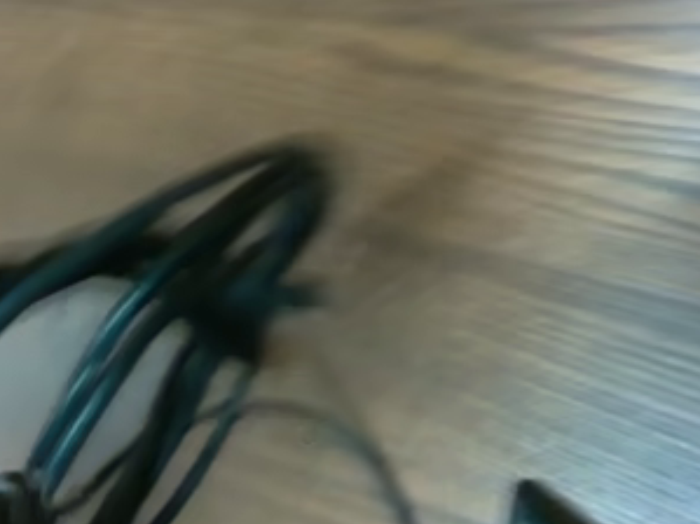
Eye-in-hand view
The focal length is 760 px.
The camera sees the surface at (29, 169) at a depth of 0.43 m.
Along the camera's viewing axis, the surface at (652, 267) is 0.24 m out.
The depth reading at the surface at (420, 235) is 0.28 m.
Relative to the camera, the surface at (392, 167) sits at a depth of 0.28 m.
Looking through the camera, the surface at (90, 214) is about 0.41 m away.
